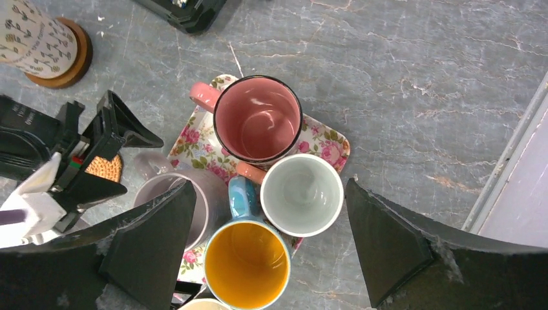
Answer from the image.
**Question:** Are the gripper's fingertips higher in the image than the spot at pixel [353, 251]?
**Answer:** yes

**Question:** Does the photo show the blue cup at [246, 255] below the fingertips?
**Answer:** yes

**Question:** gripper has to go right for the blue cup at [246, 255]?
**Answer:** no

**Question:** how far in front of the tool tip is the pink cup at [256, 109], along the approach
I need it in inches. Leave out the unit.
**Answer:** 7.9

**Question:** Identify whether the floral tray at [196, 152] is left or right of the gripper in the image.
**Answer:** left

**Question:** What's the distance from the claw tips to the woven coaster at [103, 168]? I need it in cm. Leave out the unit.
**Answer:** 35.2

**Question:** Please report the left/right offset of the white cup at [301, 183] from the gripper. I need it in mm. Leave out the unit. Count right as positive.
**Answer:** 39

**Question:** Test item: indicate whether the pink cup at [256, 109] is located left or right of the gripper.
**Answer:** left

